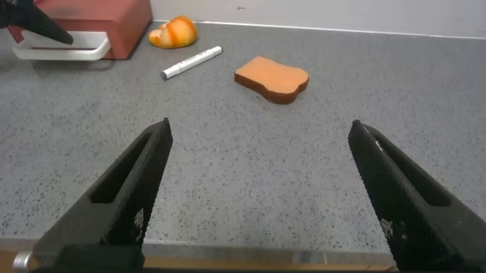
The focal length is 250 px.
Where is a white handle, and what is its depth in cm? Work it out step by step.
Pixel: (89, 40)
Edges: (16, 45), (110, 46)
Span in pixels = √((110 − 16)² + (46 − 45)²) = 94 px
True span ≈ 15.6 cm
Depth = focal length × true span / span in pixels = 250 × 15.6 / 94 = 41.5 cm
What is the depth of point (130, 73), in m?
0.455
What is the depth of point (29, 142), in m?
0.331
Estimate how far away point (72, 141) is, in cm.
33.5
